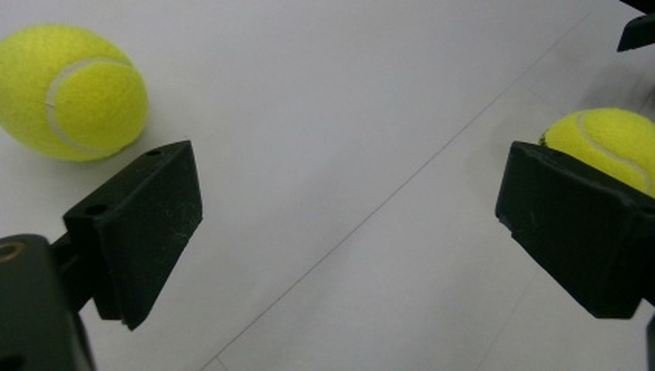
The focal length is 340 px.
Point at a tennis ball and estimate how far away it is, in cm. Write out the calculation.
Pixel: (73, 99)
Endpoints: (73, 27), (73, 159)
Apparent size = 159 − 27 = 132 px
Actual size ≈ 6.2 cm
Depth = focal length × actual size ÷ apparent size = 340 × 6.2 ÷ 132 = 16.0 cm
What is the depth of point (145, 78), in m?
0.23
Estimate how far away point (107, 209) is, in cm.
6.3
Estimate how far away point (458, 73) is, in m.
0.28
